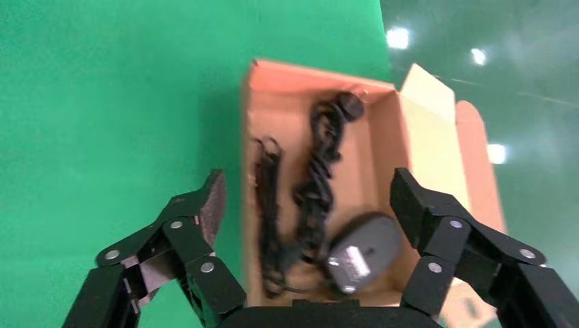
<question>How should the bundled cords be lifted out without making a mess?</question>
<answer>Grip the bundle and lift gently</answer>
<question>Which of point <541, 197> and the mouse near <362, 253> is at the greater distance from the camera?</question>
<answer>point <541, 197></answer>
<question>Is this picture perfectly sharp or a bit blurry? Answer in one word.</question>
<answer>Blurry</answer>
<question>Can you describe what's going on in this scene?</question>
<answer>An open cardboard box sits on a bright green surface, holding bundled black cables and a dark rounded device with a pale label. The black fingers of a gripper reach in from the bottom of the view, one on each side of the box. A shiny darker green area with bright reflections fills the upper right.</answer>
